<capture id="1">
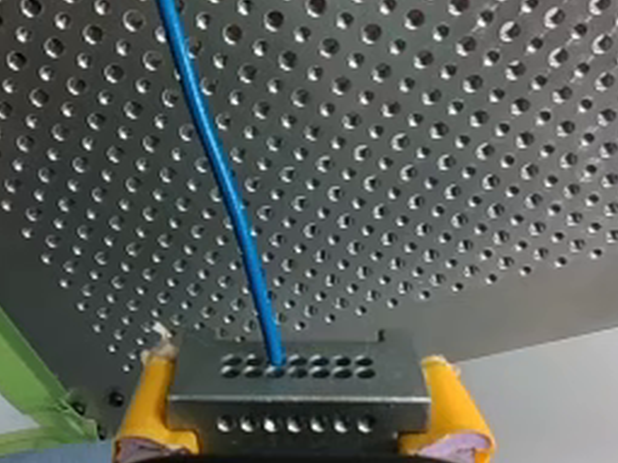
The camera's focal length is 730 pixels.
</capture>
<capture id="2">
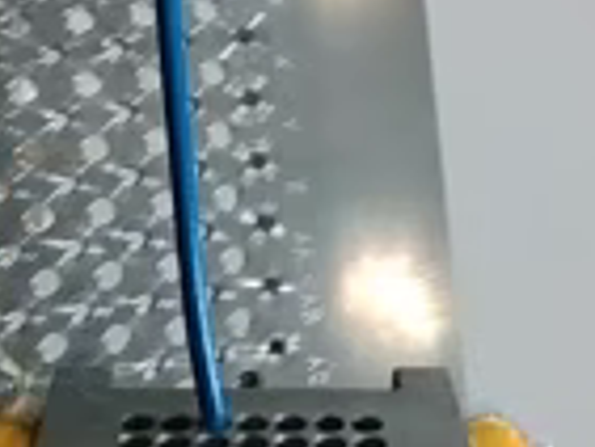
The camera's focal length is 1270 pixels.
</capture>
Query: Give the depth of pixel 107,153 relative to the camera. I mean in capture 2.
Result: I'd say 39.4 centimeters.
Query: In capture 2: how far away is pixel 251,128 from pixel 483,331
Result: Approximately 10.6 centimeters.
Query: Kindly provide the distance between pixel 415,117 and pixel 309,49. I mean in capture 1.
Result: Looks like 6.7 centimeters.
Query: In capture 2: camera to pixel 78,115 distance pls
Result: Somewhere near 39.2 centimeters.
